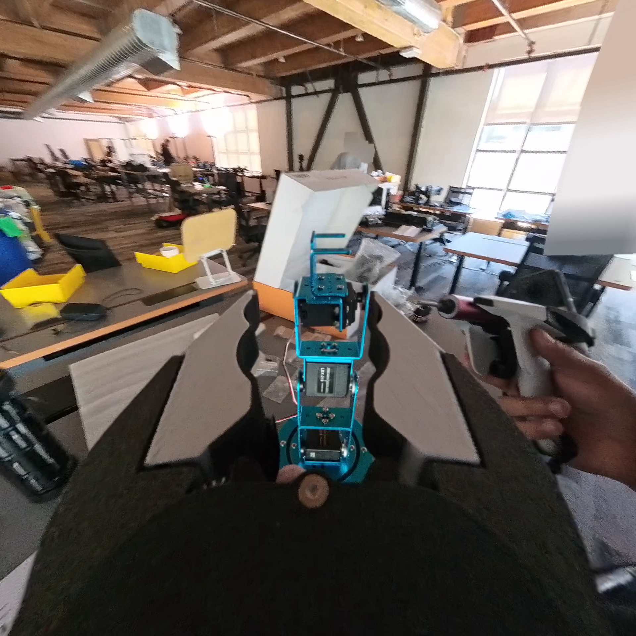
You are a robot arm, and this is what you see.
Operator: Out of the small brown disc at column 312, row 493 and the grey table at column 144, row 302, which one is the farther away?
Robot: the grey table
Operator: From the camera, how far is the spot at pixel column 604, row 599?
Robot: ~0.7 feet
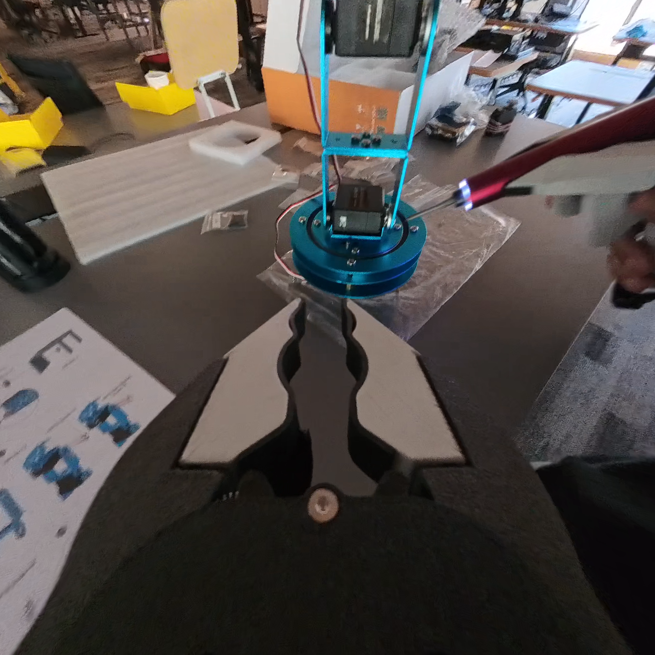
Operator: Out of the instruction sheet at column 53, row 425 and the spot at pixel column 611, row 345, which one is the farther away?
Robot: the spot at pixel column 611, row 345
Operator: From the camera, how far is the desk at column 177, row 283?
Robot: ~1.0 feet
